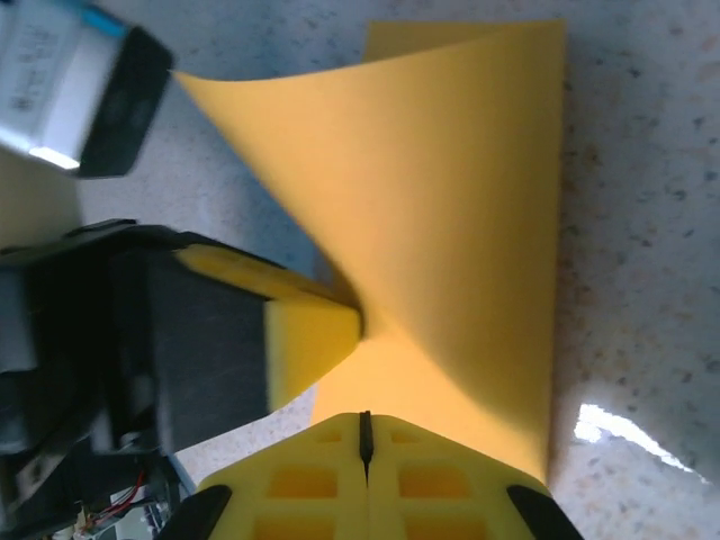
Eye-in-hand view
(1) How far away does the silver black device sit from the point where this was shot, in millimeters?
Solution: 105
